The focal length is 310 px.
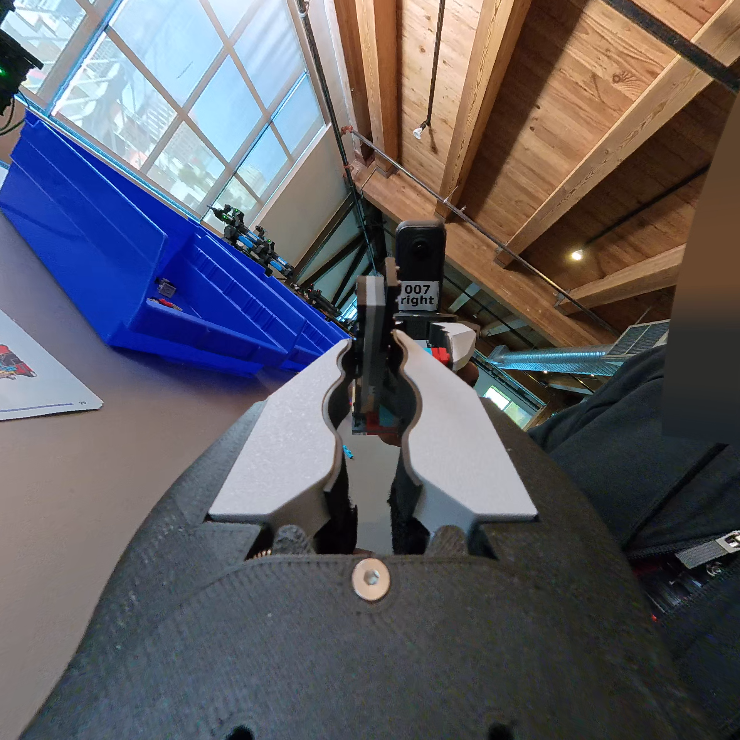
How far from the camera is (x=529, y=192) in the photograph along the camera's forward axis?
3.626 m

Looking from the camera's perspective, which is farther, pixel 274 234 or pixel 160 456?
pixel 274 234

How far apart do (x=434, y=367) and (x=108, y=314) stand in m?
0.279

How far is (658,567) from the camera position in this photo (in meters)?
0.205

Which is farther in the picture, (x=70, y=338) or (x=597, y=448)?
(x=597, y=448)

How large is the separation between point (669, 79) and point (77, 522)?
118.15 inches

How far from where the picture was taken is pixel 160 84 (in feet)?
7.982

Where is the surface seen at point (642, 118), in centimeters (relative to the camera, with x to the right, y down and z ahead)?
(176.2, -162.7, 200.9)

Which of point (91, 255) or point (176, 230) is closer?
point (91, 255)

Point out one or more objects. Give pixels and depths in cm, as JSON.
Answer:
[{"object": "lego build", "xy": [372, 352], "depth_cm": 12.2}, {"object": "desk", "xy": [120, 460], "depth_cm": 17.4}]

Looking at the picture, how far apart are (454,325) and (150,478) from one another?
8.54 inches

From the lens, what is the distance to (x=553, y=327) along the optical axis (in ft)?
15.803

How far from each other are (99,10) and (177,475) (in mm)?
3259

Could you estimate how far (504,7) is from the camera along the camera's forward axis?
6.586 ft

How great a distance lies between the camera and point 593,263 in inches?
153.21

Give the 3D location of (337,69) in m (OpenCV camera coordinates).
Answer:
(-0.379, -3.453, 3.568)

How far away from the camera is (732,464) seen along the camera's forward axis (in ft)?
0.685

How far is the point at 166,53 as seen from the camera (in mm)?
2337
